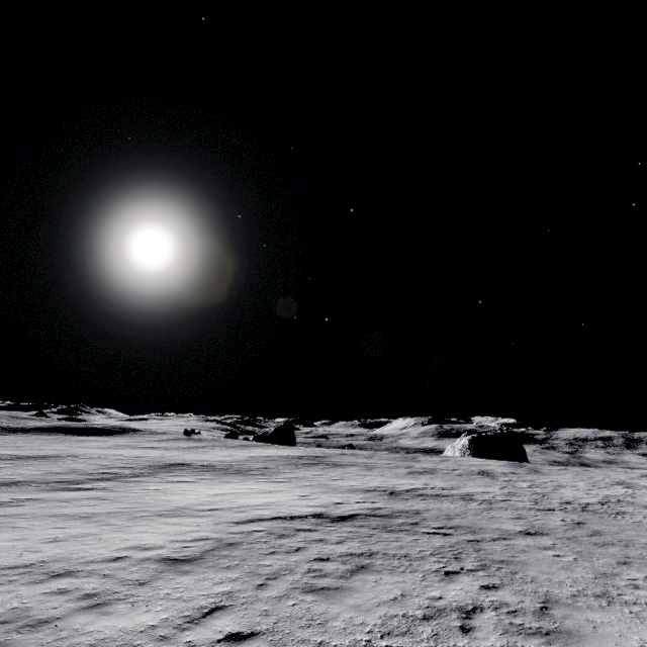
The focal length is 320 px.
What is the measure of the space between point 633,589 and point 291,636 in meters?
8.50

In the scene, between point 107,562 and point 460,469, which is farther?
point 460,469

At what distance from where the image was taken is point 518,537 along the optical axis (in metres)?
12.0

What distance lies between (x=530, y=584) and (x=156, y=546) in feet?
32.7

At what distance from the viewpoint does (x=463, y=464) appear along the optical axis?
43.8 metres

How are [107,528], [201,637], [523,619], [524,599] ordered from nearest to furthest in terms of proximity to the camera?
[201,637], [523,619], [524,599], [107,528]

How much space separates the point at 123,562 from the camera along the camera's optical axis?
811 centimetres

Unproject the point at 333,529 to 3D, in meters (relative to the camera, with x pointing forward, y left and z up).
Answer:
(11.98, -0.36, -7.62)

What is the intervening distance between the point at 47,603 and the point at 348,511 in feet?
38.3

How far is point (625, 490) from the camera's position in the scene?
26281 mm

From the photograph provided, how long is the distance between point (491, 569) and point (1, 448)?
171 feet

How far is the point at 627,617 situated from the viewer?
6465 mm

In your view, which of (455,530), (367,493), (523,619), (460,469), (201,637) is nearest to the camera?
(201,637)

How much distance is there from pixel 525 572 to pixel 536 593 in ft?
4.76

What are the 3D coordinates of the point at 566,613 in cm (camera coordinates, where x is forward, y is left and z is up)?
(651, -489, -583)

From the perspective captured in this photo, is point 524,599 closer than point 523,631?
No

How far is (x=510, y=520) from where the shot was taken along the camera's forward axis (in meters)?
14.8

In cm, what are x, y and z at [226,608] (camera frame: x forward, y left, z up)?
(611, 182, -537)

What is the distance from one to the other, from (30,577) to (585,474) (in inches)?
1882

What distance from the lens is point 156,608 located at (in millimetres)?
6016

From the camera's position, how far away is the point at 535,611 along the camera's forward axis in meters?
6.53

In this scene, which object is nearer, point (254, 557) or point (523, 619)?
point (523, 619)

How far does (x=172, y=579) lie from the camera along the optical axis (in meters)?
7.24
